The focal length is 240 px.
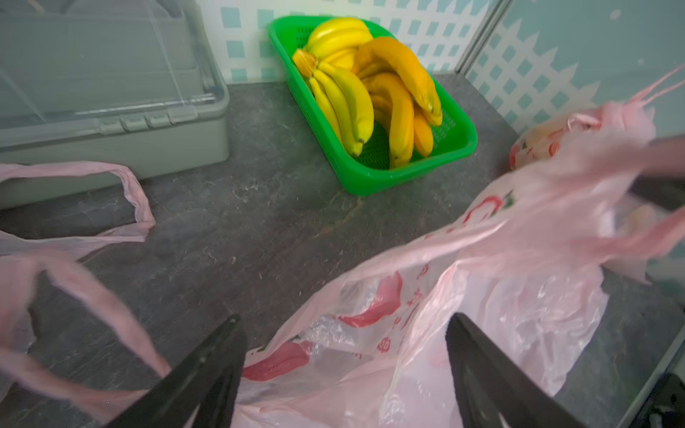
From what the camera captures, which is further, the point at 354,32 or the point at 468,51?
the point at 468,51

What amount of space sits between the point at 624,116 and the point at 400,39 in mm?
463

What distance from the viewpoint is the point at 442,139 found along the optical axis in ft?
1.47

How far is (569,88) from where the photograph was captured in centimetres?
56.3

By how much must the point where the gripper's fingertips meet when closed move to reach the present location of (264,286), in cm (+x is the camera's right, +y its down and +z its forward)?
(-10.0, 4.1, 20.0)

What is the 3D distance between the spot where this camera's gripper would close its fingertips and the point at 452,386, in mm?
117

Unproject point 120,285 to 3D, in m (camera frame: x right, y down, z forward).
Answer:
(-0.246, 0.079, 0.260)

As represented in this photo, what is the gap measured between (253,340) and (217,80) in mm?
279

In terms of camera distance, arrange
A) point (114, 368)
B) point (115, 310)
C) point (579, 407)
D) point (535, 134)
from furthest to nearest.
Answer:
point (535, 134), point (579, 407), point (115, 310), point (114, 368)

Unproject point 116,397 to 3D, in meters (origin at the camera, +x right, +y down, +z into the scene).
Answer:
(-0.210, 0.162, 0.218)

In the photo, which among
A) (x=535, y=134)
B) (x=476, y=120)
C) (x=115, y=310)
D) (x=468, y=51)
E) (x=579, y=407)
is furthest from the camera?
(x=468, y=51)

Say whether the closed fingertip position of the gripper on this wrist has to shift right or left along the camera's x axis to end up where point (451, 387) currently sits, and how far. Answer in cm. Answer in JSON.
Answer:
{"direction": "right", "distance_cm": 7.0}

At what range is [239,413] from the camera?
19.3 cm

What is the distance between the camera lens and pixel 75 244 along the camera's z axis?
0.24 meters

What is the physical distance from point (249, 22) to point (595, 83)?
73.3 cm

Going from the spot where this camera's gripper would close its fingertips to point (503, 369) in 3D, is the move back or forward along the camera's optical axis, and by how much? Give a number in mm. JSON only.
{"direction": "back", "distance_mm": 28}

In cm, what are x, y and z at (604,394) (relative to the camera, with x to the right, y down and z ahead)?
(35.9, 24.4, 33.2)

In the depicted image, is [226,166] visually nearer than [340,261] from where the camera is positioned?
No

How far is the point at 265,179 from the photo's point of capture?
14.66 inches

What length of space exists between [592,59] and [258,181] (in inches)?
29.03

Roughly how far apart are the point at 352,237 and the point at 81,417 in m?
0.31

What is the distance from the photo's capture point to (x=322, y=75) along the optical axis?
0.40m

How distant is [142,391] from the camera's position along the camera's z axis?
22.4 centimetres

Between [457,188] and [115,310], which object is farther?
[457,188]

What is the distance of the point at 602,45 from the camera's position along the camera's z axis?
501mm

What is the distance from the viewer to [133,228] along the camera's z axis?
0.908 feet
